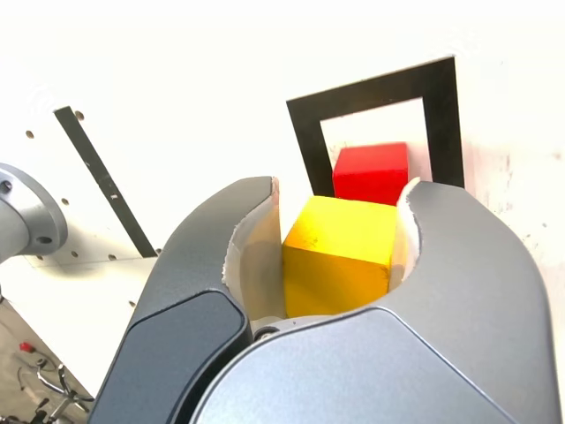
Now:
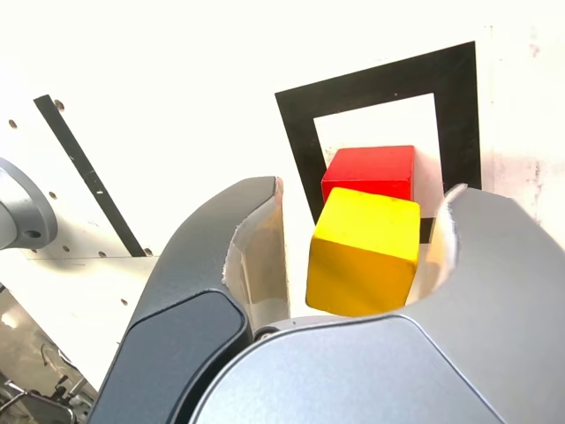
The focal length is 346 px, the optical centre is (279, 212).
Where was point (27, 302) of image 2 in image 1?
[27, 312]
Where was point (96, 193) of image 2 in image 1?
[110, 198]
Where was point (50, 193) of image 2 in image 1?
[63, 199]
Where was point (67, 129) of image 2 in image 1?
[85, 137]
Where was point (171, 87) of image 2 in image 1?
[190, 97]
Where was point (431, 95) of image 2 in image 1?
[420, 99]
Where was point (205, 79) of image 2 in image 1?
[222, 90]
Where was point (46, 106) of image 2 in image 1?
[66, 117]
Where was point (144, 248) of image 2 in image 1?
[156, 249]
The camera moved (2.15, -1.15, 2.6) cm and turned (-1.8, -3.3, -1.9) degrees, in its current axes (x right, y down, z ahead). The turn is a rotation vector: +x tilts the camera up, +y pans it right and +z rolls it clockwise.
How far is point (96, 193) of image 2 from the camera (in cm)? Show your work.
Match in image 1: (110, 198)
Lens distortion: small
With the camera's turn undone = (110, 198) rotated by (1.8, 3.3, 1.9) degrees = (134, 182)
Disparity in x = 134 - 96 = 38 px
Pixels from centre = 134 - 279 = -145 px
Depth = (focal length * move right - pixels from centre * move ahead) / disparity = (346 * 2.15 - (-145) * 2.6) / 38 = (743.9 - (-377)) / 38 = 1120.9 / 38 = 29.5 cm
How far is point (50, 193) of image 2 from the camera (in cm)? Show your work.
Match in image 1: (63, 199)
Lens distortion: small
With the camera's turn undone = (63, 199) rotated by (1.8, 3.3, 1.9) degrees = (90, 182)
Disparity in x = 90 - 50 = 40 px
Pixels from centre = 90 - 279 = -189 px
Depth = (focal length * move right - pixels from centre * move ahead) / disparity = (346 * 2.15 - (-189) * 2.6) / 40 = (743.9 - (-491.4)) / 40 = 1235.3 / 40 = 30.9 cm
